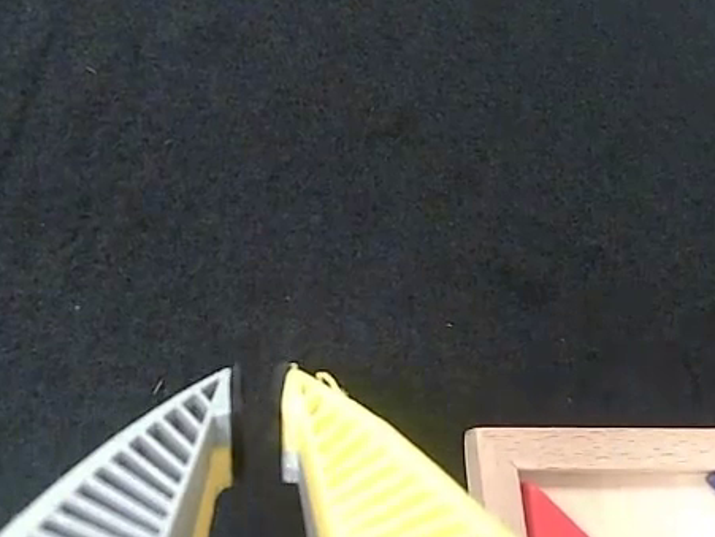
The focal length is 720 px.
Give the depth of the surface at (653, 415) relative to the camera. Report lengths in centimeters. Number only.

20.1

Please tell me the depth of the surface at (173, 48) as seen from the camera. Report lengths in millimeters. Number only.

214

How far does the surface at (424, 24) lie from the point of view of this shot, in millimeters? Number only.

239

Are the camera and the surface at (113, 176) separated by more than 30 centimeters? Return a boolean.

False

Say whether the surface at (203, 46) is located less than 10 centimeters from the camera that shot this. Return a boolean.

False

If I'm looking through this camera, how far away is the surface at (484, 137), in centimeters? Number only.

22.5

